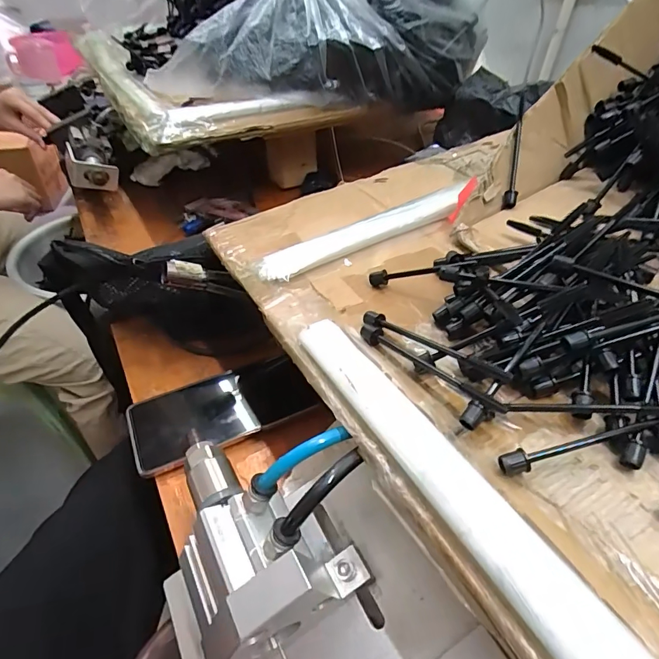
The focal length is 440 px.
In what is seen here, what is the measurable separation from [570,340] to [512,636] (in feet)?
0.44

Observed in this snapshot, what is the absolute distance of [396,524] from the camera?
10.49 inches

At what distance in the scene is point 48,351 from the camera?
2.494 ft

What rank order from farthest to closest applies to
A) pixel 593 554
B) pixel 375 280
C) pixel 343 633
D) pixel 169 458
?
pixel 169 458 > pixel 375 280 > pixel 343 633 > pixel 593 554

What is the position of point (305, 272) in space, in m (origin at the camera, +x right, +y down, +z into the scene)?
(-0.018, -0.043, 0.334)

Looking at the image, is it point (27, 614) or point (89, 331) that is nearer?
point (27, 614)

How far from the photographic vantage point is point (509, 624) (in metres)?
0.16

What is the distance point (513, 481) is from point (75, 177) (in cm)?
68.7

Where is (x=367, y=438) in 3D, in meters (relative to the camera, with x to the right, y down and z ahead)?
(0.019, 0.056, 0.223)

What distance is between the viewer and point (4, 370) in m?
0.76

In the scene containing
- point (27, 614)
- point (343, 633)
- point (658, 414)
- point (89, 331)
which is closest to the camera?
point (658, 414)

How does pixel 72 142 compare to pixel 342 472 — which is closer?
pixel 342 472

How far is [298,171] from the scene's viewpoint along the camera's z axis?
2.397 ft

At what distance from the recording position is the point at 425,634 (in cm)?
23.0

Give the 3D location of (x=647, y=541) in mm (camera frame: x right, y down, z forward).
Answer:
(133, 88, 182)

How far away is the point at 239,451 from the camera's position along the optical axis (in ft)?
1.23

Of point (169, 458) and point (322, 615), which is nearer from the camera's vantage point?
point (322, 615)

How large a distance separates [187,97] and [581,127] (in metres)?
0.50

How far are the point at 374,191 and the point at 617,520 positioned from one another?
1.115ft

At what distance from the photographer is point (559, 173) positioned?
0.39m

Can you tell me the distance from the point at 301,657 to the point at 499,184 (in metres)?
0.36

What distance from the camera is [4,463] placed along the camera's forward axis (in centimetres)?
132.4

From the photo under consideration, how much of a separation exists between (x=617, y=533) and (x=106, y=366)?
1.946 feet
